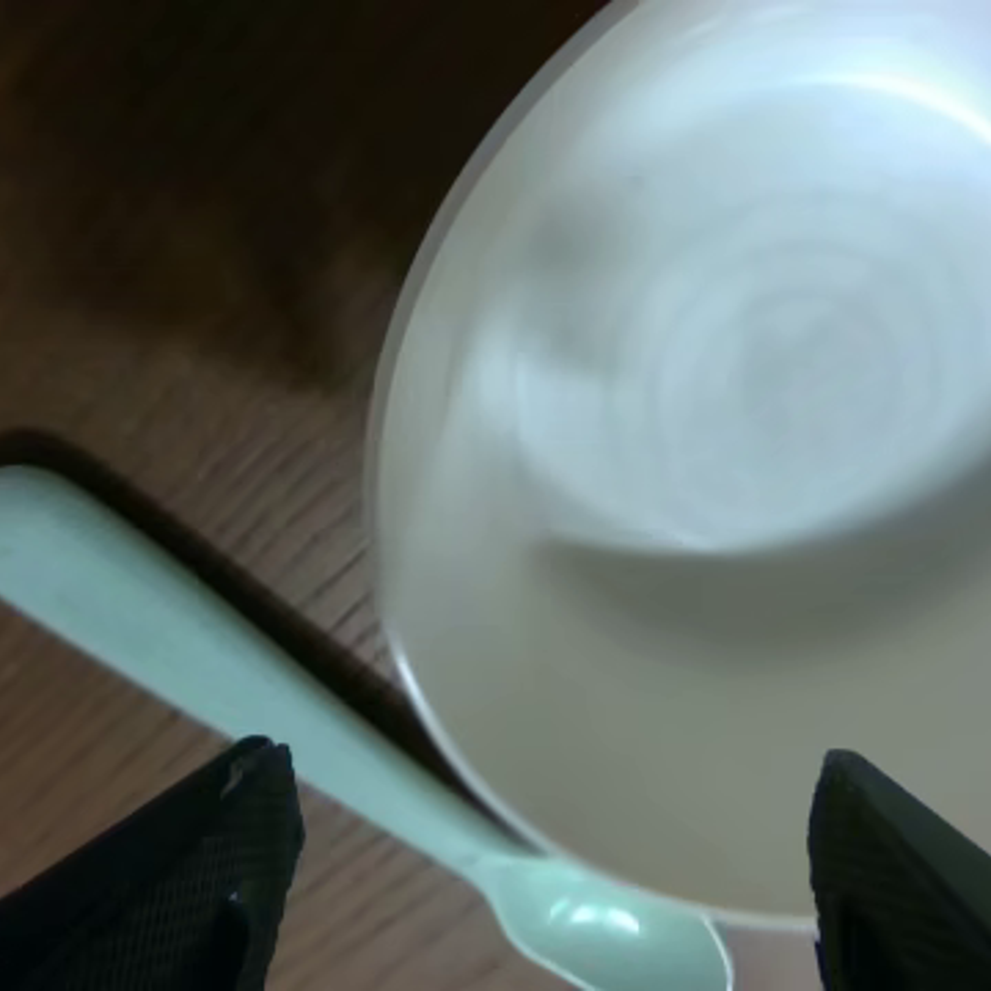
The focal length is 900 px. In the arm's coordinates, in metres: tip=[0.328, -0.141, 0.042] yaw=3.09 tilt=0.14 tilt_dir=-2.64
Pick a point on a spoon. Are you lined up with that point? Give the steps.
Spoon: at (45, 549)
Going straight down, the gripper lands at: (522, 703)
Error right in the picture ~ -0.068 m
Error up in the picture ~ 0.013 m
Picture right, in the arm's axes = (cos(yaw), sin(yaw)) = (cos(3.09), sin(3.09)) = (-0.999, 0.052)
Picture up, in the arm's axes = (-sin(yaw), cos(yaw)) = (-0.052, -0.999)
Move = error right * picture right + error up * picture up = -0.068 * (-0.999, 0.052) + 0.013 * (-0.052, -0.999) = (0.067, -0.017) m
Target = tip + move = (0.328, -0.141) + (0.067, -0.017) = (0.395, -0.158) m
Length of the move = sqrt(0.067**2 + (-0.017)**2) = 0.069 m
Lined up (within 0.02 m)? 0.069 >= 0.02, so no
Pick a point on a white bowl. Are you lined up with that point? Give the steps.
White bowl: at (901, 411)
Going straight down, the gripper lands at: (522, 703)
Error right in the picture ~ 0.062 m
Error up in the picture ~ 0.030 m
Picture right, in the arm's axes = (cos(yaw), sin(yaw)) = (cos(3.09), sin(3.09)) = (-0.999, 0.052)
Picture up, in the arm's axes = (-sin(yaw), cos(yaw)) = (-0.052, -0.999)
Move = error right * picture right + error up * picture up = 0.062 * (-0.999, 0.052) + 0.030 * (-0.052, -0.999) = (-0.063, -0.027) m
Target = tip + move = (0.328, -0.141) + (-0.063, -0.027) = (0.265, -0.168) m
Length of the move = sqrt((-0.063)**2 + (-0.027)**2) = 0.069 m
Lined up (within 0.02 m)? 0.069 >= 0.02, so no
